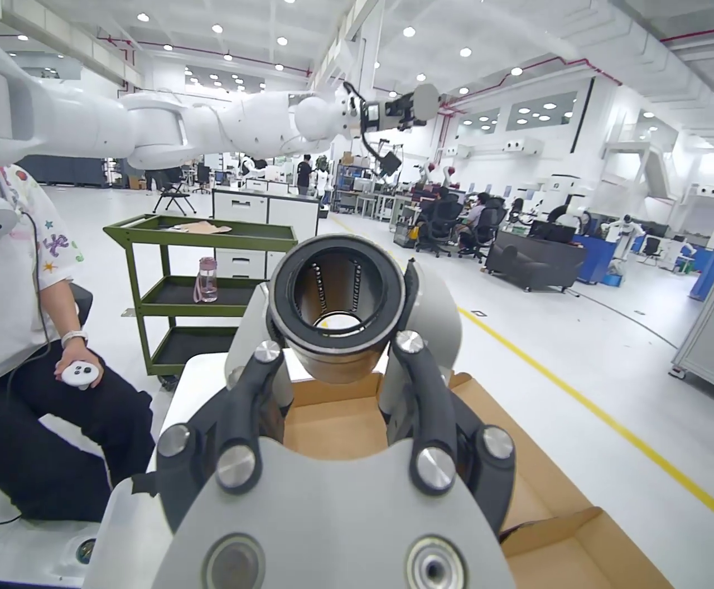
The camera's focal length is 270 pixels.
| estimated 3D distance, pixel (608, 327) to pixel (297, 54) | 790 cm |
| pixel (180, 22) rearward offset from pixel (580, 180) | 238 cm |
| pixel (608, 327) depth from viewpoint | 232 cm |
